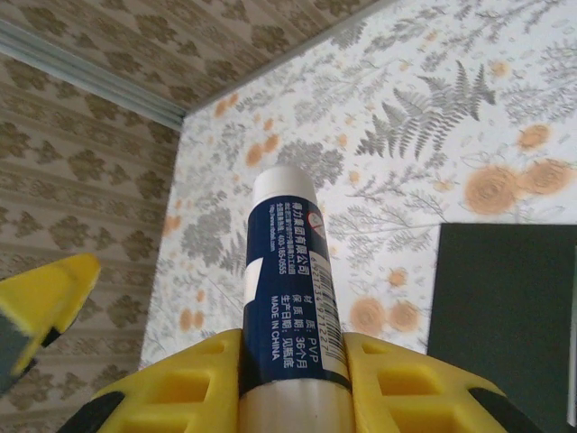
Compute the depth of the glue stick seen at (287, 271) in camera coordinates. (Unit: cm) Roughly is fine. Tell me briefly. Around 9 centimeters.
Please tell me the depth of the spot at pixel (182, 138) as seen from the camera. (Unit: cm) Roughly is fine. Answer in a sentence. The camera is 79 centimeters from the spot at pixel (182, 138).
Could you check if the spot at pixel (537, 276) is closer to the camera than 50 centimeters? yes
